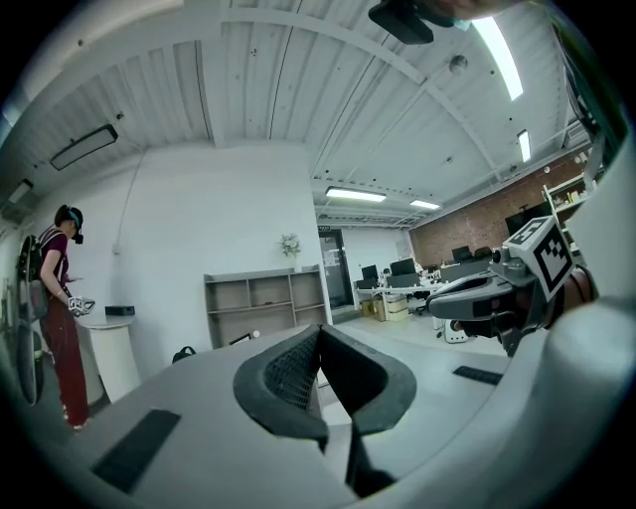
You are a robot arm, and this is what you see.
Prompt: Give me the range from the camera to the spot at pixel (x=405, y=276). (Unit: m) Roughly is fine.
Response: 2.8 metres.

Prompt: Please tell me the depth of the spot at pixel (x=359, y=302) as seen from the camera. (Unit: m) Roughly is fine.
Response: 4.6 metres.

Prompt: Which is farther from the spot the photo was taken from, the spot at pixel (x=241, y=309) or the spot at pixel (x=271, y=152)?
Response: The spot at pixel (x=271, y=152).

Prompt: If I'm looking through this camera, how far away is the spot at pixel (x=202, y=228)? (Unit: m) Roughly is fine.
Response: 1.1 metres.

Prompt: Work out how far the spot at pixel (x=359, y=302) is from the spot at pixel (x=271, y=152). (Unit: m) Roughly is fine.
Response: 4.6 metres.

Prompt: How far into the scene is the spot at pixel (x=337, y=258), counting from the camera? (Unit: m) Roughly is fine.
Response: 4.8 metres.

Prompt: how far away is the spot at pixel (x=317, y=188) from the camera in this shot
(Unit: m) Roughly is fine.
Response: 2.7 metres.

